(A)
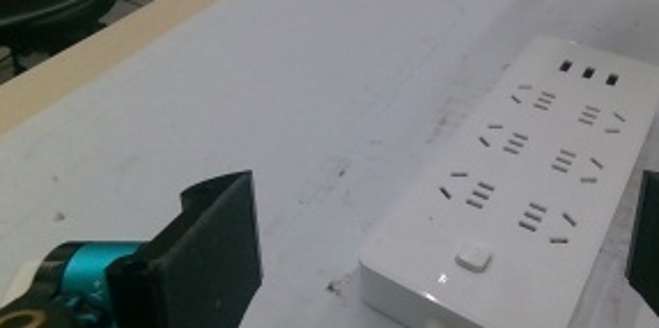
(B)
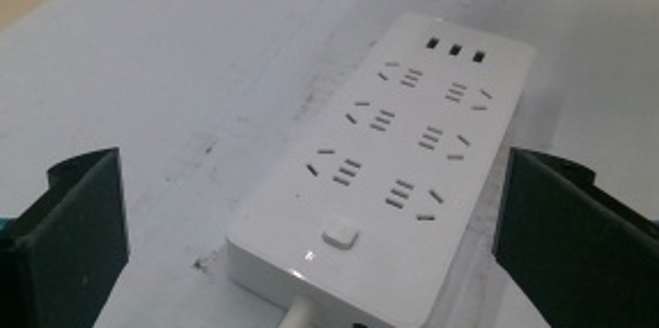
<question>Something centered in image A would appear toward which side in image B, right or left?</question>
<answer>left</answer>
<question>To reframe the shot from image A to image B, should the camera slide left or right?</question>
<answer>right</answer>
